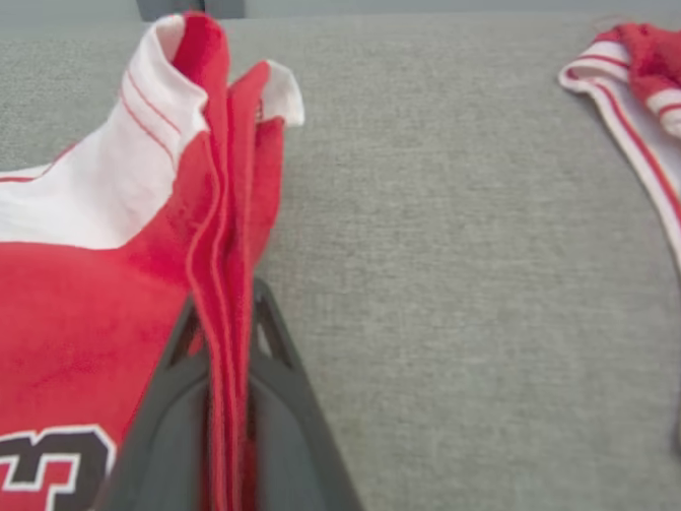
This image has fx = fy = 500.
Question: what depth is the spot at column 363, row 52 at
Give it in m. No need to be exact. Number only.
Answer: 0.22

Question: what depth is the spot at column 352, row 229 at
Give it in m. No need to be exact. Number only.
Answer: 0.16

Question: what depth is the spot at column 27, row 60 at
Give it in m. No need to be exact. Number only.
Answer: 0.20

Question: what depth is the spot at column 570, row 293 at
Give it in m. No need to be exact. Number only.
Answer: 0.15

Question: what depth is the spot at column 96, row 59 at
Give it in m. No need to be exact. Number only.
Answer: 0.20

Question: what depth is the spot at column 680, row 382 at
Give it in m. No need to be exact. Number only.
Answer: 0.14

